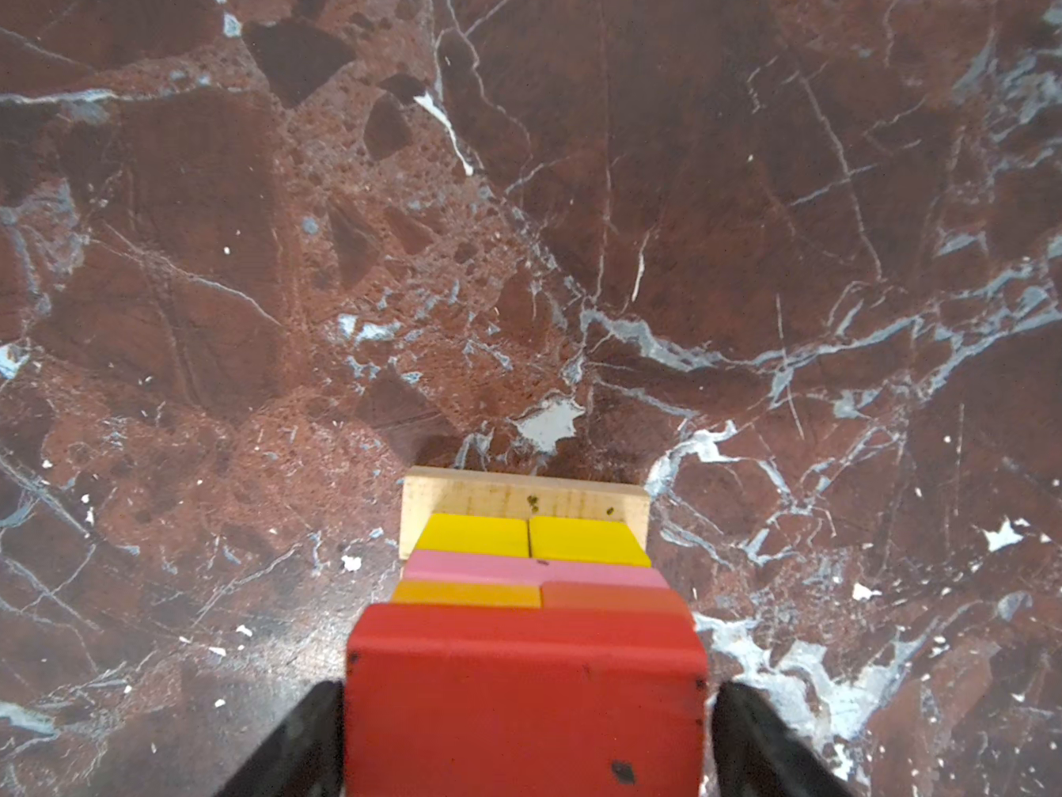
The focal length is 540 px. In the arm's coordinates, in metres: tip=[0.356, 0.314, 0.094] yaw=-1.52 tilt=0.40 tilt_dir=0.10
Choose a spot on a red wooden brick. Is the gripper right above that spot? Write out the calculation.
Red wooden brick: at (525, 721)
Where the gripper would land: (518, 708)
Error right in the picture ~ 0.001 m
Error up in the picture ~ 0.002 m
Picture right, in the arm's axes = (cos(yaw), sin(yaw)) = (cos(-1.52), sin(-1.52)) = (0.051, -0.999)
Picture up, in the arm's axes = (-sin(yaw), cos(yaw)) = (0.999, 0.051)
Move = error right * picture right + error up * picture up = 0.001 * (0.051, -0.999) + 0.002 * (0.999, 0.051) = (0.002, -0.001) m
New position = tip + move = (0.356, 0.314) + (0.002, -0.001) = (0.358, 0.313) m
Length of the move = sqrt(0.002**2 + (-0.001)**2) = 0.002 m
Lined up (within 0.02 m)? 0.002 < 0.02, so yes
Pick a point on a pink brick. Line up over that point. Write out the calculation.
Pink brick: at (525, 571)
Where the gripper would land: (518, 708)
Error right in the picture ~ 0.001 m
Error up in the picture ~ 0.013 m
Picture right, in the arm's axes = (cos(yaw), sin(yaw)) = (cos(-1.52), sin(-1.52)) = (0.051, -0.999)
Picture up, in the arm's axes = (-sin(yaw), cos(yaw)) = (0.999, 0.051)
Move = error right * picture right + error up * picture up = 0.001 * (0.051, -0.999) + 0.013 * (0.999, 0.051) = (0.013, 0.000) m
New position = tip + move = (0.356, 0.314) + (0.013, 0.000) = (0.369, 0.314) m
Length of the move = sqrt(0.013**2 + 0.000**2) = 0.013 m
Lined up to begin with (within 0.02 m)? 0.013 < 0.02, so yes
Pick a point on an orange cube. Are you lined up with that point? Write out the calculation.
Orange cube: at (467, 594)
Where the gripper would land: (518, 708)
Error right in the picture ~ -0.010 m
Error up in the picture ~ 0.014 m
Picture right, in the arm's axes = (cos(yaw), sin(yaw)) = (cos(-1.52), sin(-1.52)) = (0.051, -0.999)
Picture up, in the arm's axes = (-sin(yaw), cos(yaw)) = (0.999, 0.051)
Move = error right * picture right + error up * picture up = -0.010 * (0.051, -0.999) + 0.014 * (0.999, 0.051) = (0.013, 0.011) m
New position = tip + move = (0.356, 0.314) + (0.013, 0.011) = (0.369, 0.325) m
Length of the move = sqrt(0.013**2 + 0.011**2) = 0.017 m
Lined up (within 0.02 m)? 0.017 < 0.02, so yes
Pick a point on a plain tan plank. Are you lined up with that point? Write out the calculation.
Plain tan plank: at (506, 499)
Where the gripper would land: (518, 708)
Error right in the picture ~ -0.005 m
Error up in the picture ~ 0.017 m
Picture right, in the arm's axes = (cos(yaw), sin(yaw)) = (cos(-1.52), sin(-1.52)) = (0.051, -0.999)
Picture up, in the arm's axes = (-sin(yaw), cos(yaw)) = (0.999, 0.051)
Move = error right * picture right + error up * picture up = -0.005 * (0.051, -0.999) + 0.017 * (0.999, 0.051) = (0.017, 0.006) m
New position = tip + move = (0.356, 0.314) + (0.017, 0.006) = (0.373, 0.320) m
Length of the move = sqrt(0.017**2 + 0.006**2) = 0.018 m
Lined up (within 0.02 m)? 0.018 < 0.02, so yes
